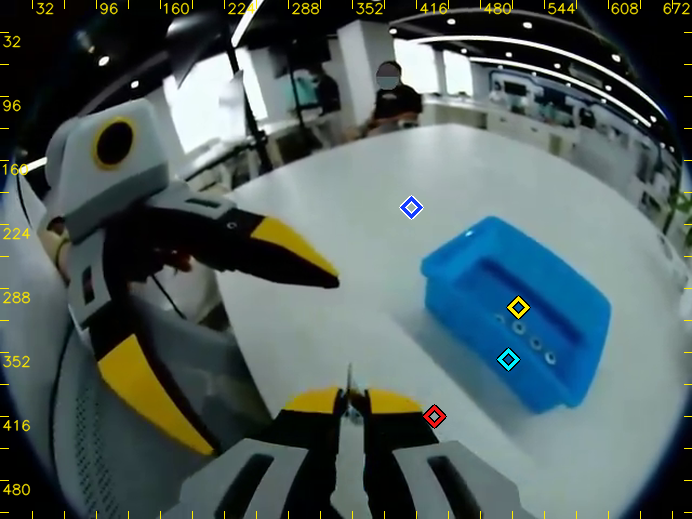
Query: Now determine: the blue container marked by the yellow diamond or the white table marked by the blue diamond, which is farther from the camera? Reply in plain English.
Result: In this photo, of the blue container marked by the yellow diamond and the white table marked by the blue diamond, the more distant one is the white table.
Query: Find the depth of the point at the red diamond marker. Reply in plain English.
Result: The distance from the camera to the point at the red diamond marker is 14.0 cm.
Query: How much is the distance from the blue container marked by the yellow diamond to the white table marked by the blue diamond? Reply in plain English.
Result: The estimated distance from the white table marked by the blue diamond to the blue container marked by the yellow diamond is 22.1 cm.
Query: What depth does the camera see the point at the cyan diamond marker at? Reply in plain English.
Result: The point at the cyan diamond marker has a depth from the camera of 12.9 cm.
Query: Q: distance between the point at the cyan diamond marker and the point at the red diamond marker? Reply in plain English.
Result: In the real scene, the point at the cyan diamond marker and the point at the red diamond marker are separated by 6.9 cm, point to point.
